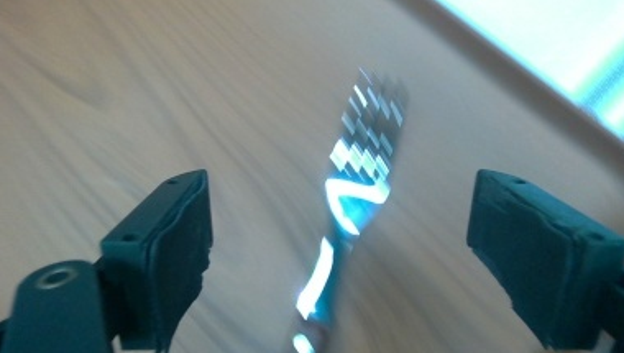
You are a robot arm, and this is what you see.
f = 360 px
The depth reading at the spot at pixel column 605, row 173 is 15.4 centimeters.
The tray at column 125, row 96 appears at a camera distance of 18.6 centimeters.
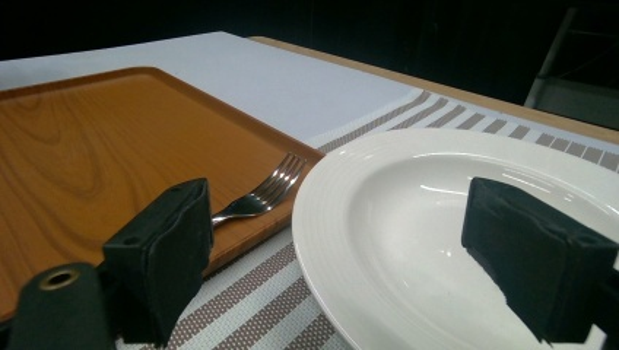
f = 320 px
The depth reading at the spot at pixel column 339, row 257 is 15.0 centimeters.
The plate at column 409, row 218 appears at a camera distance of 20.4 centimeters.
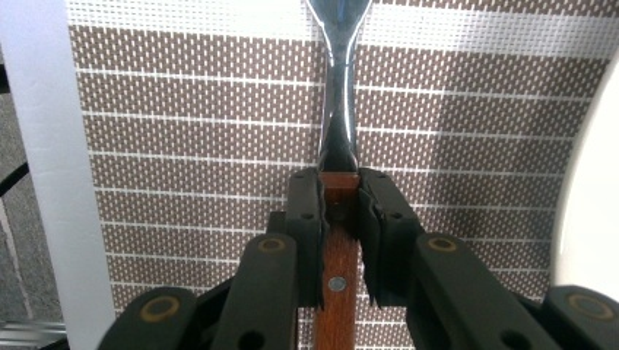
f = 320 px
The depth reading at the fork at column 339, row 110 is 8.3 centimeters.
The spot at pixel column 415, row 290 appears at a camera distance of 7.0 centimeters.
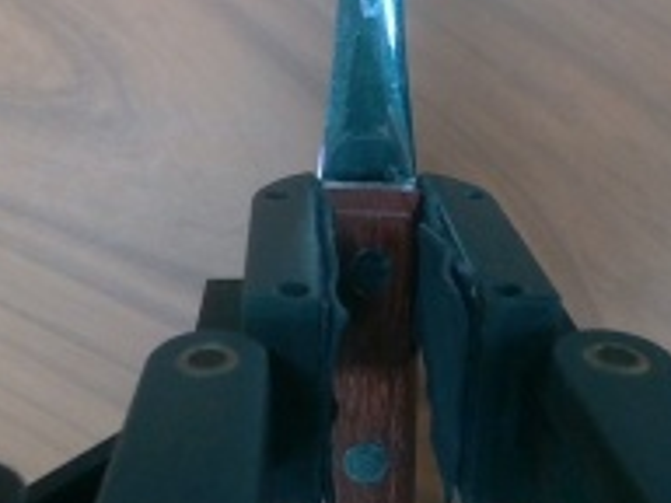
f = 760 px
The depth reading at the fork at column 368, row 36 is 9.0 centimeters.
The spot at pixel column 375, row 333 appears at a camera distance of 9.5 centimeters.
